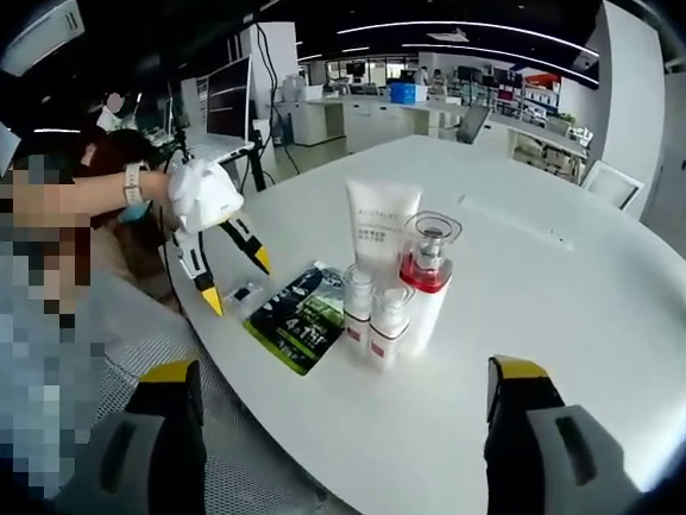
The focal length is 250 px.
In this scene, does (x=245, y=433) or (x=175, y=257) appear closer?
(x=245, y=433)

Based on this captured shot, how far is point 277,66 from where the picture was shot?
3197 millimetres

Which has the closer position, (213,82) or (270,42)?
(213,82)

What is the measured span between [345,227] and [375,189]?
0.943 ft

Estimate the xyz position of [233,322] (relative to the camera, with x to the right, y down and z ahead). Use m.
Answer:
(-0.148, 0.089, 0.309)

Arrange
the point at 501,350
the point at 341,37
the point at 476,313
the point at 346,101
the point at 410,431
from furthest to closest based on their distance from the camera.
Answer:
the point at 341,37 → the point at 346,101 → the point at 476,313 → the point at 501,350 → the point at 410,431

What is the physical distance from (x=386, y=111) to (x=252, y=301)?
2743 mm

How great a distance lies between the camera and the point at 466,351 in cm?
25.4

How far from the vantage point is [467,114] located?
1.734 meters

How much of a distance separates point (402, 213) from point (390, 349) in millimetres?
116

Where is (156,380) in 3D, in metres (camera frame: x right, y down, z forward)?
(-0.075, 0.050, 0.071)

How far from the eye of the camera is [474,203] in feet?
1.704

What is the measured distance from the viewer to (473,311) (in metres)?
0.298

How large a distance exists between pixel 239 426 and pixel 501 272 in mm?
420

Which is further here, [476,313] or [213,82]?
[213,82]

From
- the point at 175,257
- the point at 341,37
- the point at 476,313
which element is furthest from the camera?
the point at 341,37

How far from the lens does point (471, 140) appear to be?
1620mm

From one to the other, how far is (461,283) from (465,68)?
18.253ft

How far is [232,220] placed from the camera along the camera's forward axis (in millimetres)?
309

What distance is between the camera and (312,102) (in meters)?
3.022

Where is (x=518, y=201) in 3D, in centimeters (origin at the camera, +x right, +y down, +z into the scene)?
(46.2, -14.4, 52.9)

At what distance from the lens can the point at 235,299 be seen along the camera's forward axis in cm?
34.3

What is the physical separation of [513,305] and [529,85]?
5.186m
